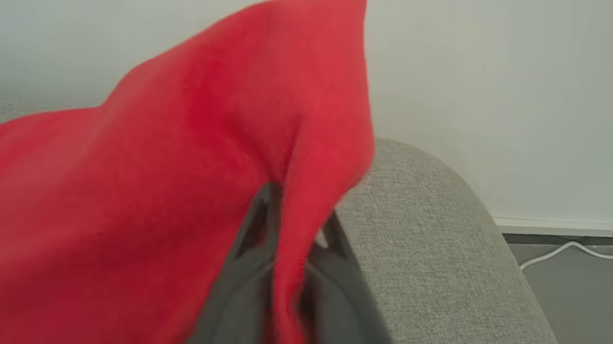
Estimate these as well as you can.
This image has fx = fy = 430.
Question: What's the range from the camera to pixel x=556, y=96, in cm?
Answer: 49.6 cm

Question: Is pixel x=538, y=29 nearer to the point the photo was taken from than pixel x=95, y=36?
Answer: no

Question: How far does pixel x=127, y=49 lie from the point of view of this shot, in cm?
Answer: 35.8 cm

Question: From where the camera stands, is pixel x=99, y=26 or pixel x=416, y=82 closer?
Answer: pixel x=99, y=26

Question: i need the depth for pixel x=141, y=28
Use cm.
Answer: 34.5 cm

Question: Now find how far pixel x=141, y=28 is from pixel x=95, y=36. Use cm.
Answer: 3.8 cm

